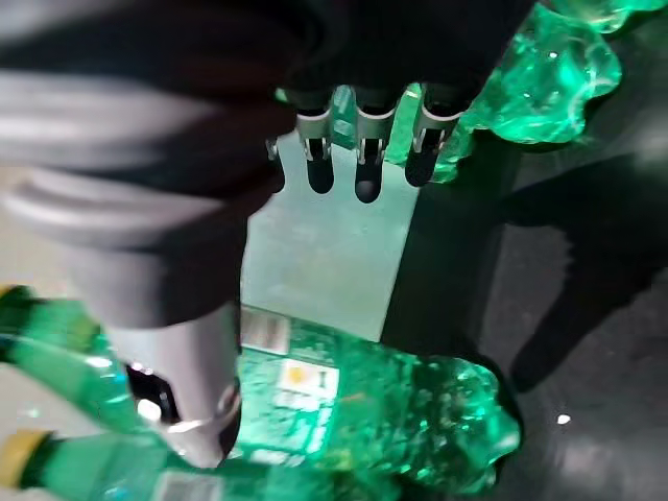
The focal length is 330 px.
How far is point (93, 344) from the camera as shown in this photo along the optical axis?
12.6cm

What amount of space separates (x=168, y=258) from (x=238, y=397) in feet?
0.172

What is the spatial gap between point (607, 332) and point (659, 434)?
4.9 cm

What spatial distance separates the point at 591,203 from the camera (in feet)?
0.633

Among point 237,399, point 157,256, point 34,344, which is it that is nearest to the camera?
point 157,256

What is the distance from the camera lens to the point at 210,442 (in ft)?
0.299

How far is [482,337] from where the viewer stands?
0.741 ft

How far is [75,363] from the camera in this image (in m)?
0.125

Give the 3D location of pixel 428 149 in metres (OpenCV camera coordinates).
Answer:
(0.049, -0.052, 0.147)

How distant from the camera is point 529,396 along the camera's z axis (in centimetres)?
18.8

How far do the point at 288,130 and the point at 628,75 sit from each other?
23.9 centimetres

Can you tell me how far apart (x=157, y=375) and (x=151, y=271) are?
0.098 feet

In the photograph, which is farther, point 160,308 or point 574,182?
point 574,182

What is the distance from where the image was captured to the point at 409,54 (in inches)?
2.74

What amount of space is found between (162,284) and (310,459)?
0.126 metres

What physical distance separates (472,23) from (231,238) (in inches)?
2.49

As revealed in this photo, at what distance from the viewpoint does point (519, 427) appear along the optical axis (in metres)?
0.186

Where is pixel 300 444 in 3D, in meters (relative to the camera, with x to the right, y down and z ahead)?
(-0.008, 0.079, 0.146)

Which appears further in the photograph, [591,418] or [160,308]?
[591,418]

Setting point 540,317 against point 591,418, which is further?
point 540,317

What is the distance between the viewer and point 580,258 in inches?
7.47

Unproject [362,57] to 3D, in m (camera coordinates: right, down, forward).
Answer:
(0.009, -0.044, 0.069)

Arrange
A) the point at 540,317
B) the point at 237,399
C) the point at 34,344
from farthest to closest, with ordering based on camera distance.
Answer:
the point at 540,317 > the point at 34,344 > the point at 237,399
